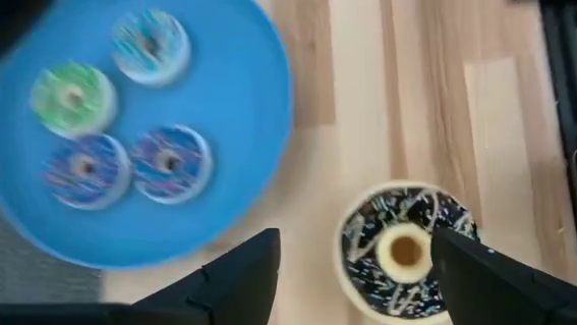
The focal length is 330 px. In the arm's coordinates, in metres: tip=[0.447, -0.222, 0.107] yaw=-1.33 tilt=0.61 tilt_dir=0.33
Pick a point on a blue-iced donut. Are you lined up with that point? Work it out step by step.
Blue-iced donut: at (173, 159)
Where the gripper would land if it went straight down: (356, 252)
Offset right in the image ≈ -0.097 m
Offset up in the image ≈ 0.050 m
Image right, in the arm's axes = (cos(yaw), sin(yaw)) = (cos(-1.33), sin(-1.33)) = (0.238, -0.971)
Image up, in the arm's axes = (-sin(yaw), cos(yaw)) = (0.971, 0.238)
Move = offset right × image right + offset up × image up = -0.097 × (0.238, -0.971) + 0.050 × (0.971, 0.238) = (0.025, 0.106) m
Goal = tip + move = (0.447, -0.222) + (0.025, 0.106) = (0.472, -0.116) m
Distance to move = √(0.025² + 0.106²) = 0.109 m
Lined up (within 0.02 m)? 0.109 ≥ 0.02, so no
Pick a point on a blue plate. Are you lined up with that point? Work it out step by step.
Blue plate: at (229, 100)
Where the gripper would land if it went straight down: (356, 252)
Offset right in the image ≈ -0.071 m
Offset up in the image ≈ 0.088 m
Image right, in the arm's axes = (cos(yaw), sin(yaw)) = (cos(-1.33), sin(-1.33)) = (0.238, -0.971)
Image up, in the arm's axes = (-sin(yaw), cos(yaw)) = (0.971, 0.238)
Move = offset right × image right + offset up × image up = -0.071 × (0.238, -0.971) + 0.088 × (0.971, 0.238) = (0.069, 0.090) m
Goal = tip + move = (0.447, -0.222) + (0.069, 0.090) = (0.516, -0.132) m
Distance to move = √(0.069² + 0.090²) = 0.113 m
Lined up (within 0.02 m)? 0.113 ≥ 0.02, so no
